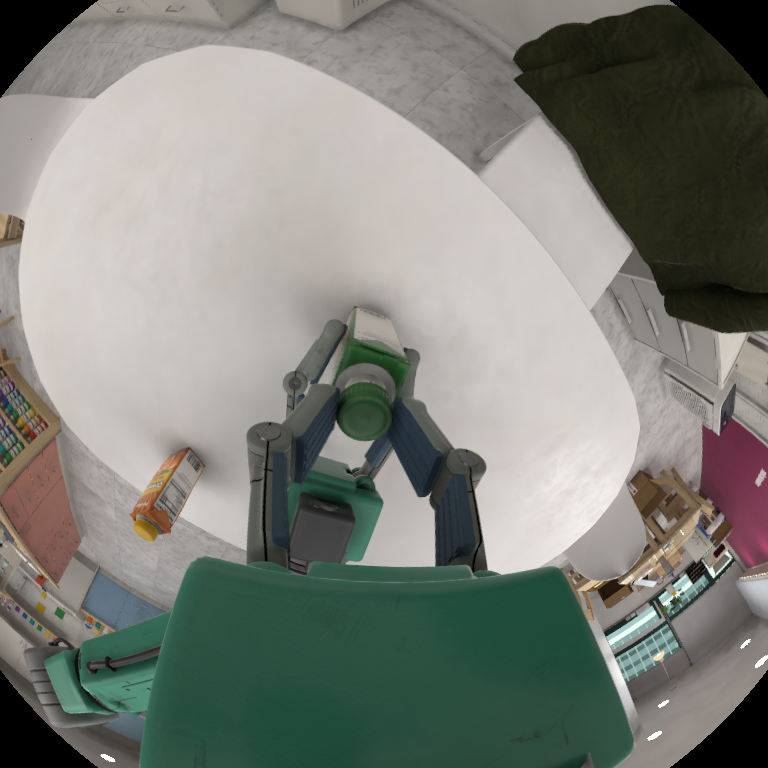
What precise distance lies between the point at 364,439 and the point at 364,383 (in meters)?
0.026

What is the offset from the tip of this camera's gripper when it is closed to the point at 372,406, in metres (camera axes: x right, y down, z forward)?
(0.003, -0.008, -0.001)

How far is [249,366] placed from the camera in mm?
251

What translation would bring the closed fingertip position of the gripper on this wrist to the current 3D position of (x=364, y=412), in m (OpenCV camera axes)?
(0.000, -0.005, 0.000)

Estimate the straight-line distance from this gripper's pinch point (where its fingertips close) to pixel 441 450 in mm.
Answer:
39

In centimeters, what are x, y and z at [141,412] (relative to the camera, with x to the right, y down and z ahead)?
(-29.3, 3.4, 26.1)

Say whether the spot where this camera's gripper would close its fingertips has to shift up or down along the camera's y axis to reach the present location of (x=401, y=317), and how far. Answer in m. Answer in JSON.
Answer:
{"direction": "up", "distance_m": 0.075}

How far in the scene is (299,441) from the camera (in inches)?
3.55

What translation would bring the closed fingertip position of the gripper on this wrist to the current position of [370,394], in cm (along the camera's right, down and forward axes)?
(0.3, -1.3, -0.3)

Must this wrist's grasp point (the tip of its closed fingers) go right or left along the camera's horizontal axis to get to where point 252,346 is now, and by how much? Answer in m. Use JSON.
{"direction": "left", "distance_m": 0.111}

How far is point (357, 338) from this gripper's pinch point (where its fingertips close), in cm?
4.8

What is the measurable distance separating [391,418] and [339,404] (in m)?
0.024

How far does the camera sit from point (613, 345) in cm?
108.5

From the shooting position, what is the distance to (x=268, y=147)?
0.167 metres

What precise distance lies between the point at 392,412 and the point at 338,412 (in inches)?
0.94

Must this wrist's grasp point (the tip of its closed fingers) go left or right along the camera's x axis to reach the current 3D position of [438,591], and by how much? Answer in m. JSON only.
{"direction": "right", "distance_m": 0.017}

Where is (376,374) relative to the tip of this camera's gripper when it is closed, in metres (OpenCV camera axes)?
(0.005, -0.022, 0.020)

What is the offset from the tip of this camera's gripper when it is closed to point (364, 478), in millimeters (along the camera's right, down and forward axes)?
(-4, 42, 51)

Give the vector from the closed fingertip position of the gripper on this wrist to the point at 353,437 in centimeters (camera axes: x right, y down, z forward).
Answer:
(-0.6, 0.7, 0.5)

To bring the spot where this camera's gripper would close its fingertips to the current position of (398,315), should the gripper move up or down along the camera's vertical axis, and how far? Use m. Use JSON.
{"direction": "up", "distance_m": 0.076}
